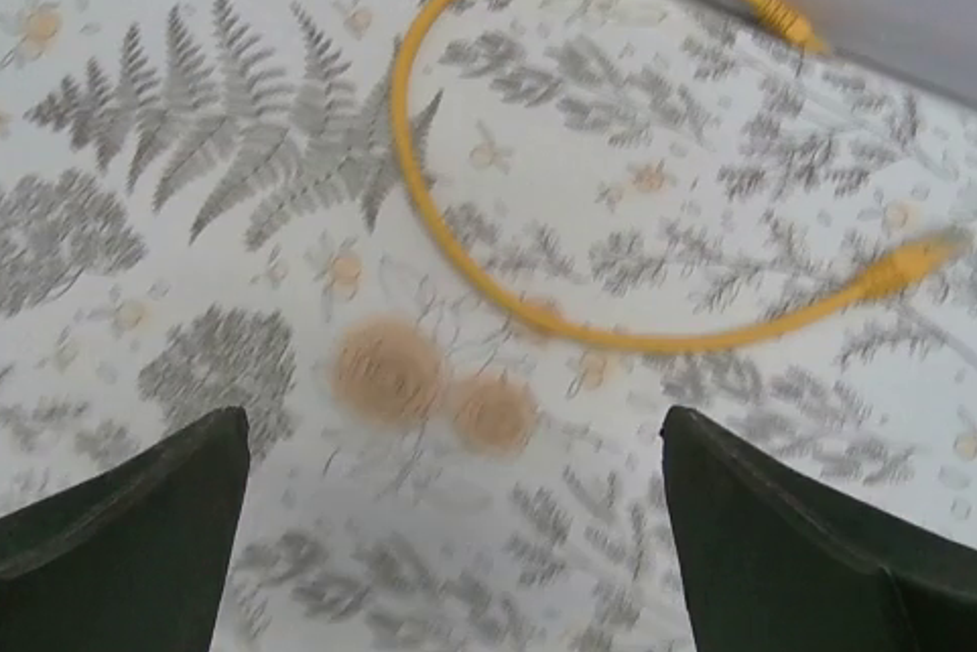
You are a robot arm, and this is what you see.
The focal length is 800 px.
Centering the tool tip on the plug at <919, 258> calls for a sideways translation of 17.2 cm right.
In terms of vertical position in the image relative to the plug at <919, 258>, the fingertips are further down.
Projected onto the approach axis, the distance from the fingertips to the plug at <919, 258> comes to 12.9 cm.
